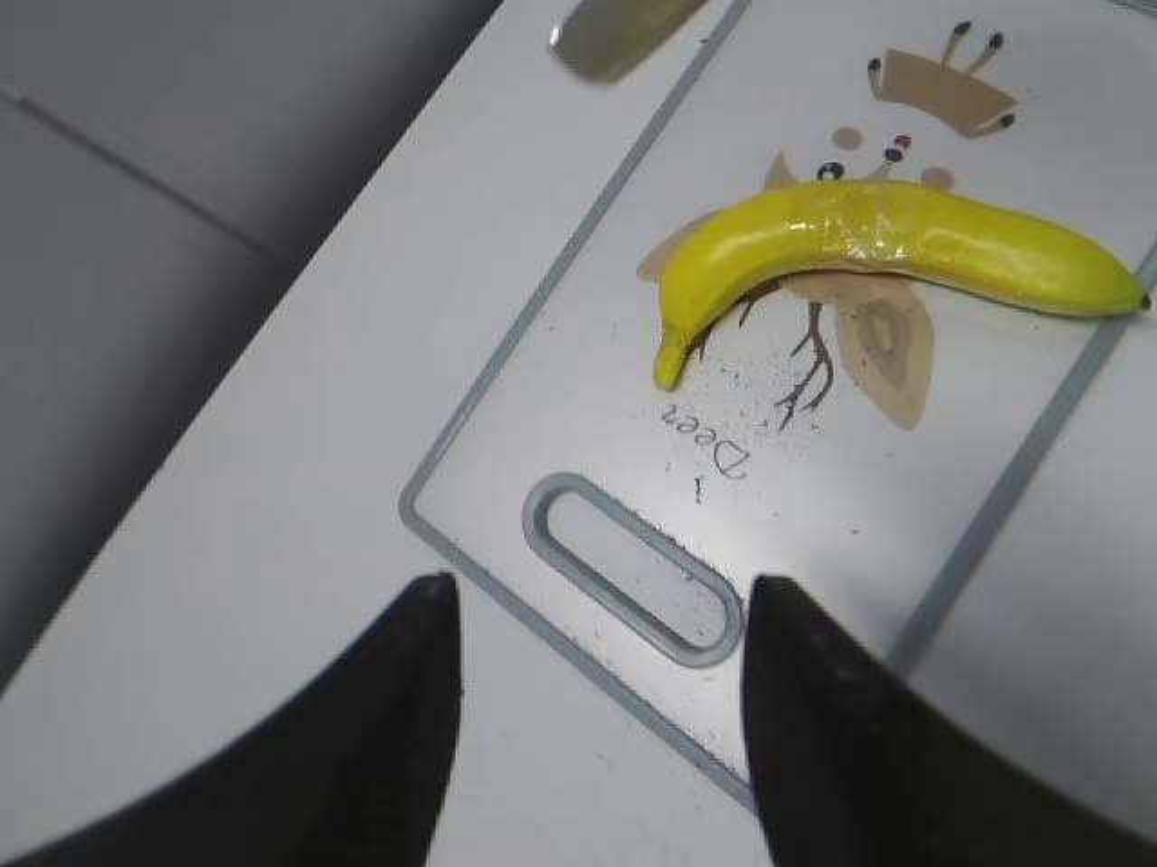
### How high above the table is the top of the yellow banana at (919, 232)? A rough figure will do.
4 centimetres

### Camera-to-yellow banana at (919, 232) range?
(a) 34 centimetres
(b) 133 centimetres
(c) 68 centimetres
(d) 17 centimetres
(a)

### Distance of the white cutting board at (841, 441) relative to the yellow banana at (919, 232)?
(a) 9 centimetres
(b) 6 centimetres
(a)

